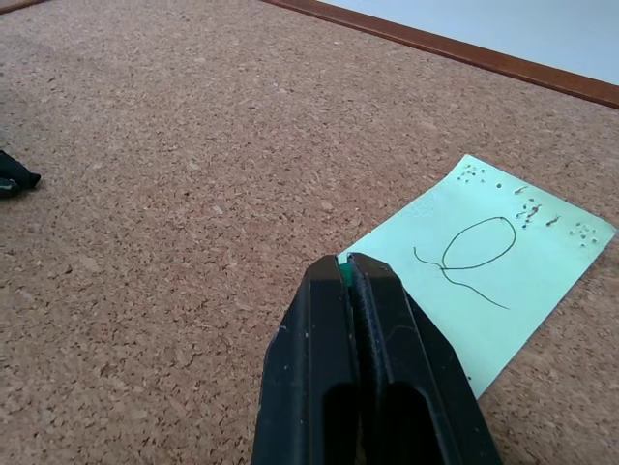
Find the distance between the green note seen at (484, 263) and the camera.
11.2 centimeters
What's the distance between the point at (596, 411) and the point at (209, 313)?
9.5 centimeters
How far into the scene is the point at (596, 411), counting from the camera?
8.6 centimeters
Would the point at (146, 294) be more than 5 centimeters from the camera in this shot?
Yes
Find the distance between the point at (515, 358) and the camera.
9.4 centimeters
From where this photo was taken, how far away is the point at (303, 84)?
17.9 centimeters
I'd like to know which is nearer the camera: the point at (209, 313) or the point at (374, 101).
The point at (209, 313)
